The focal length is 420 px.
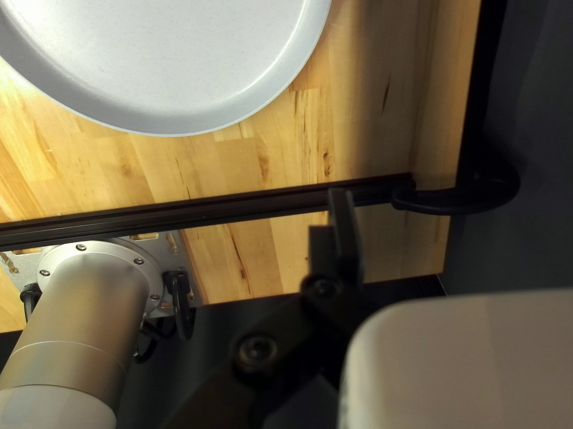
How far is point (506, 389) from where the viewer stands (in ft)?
0.20

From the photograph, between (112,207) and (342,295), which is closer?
(342,295)

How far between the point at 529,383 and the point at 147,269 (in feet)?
1.41

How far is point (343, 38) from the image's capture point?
0.33 meters

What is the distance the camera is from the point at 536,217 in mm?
410

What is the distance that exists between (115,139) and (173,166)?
0.176 feet

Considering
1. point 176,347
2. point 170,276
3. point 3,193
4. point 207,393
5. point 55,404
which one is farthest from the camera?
point 176,347

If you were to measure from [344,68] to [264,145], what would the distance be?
0.314 feet

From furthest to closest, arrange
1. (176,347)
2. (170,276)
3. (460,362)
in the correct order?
1. (176,347)
2. (170,276)
3. (460,362)

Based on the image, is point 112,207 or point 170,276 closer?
point 112,207

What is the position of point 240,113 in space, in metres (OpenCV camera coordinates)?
(-0.037, -0.081, 0.338)

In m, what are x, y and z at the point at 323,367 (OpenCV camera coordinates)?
(0.009, 0.039, 0.107)

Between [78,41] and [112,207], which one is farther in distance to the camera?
[112,207]

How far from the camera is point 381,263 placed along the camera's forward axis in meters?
0.48

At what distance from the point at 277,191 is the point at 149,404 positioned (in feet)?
1.29

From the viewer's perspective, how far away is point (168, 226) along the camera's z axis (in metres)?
0.41

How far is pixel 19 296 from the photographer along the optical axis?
47.7 centimetres

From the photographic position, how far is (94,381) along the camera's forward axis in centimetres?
33.2

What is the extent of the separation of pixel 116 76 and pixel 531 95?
35.6 centimetres

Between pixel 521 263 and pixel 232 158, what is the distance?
1.057 feet

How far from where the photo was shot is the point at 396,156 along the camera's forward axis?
1.299 ft

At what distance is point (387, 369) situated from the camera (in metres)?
0.07

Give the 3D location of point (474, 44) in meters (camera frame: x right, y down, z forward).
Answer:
(0.151, -0.137, 0.335)
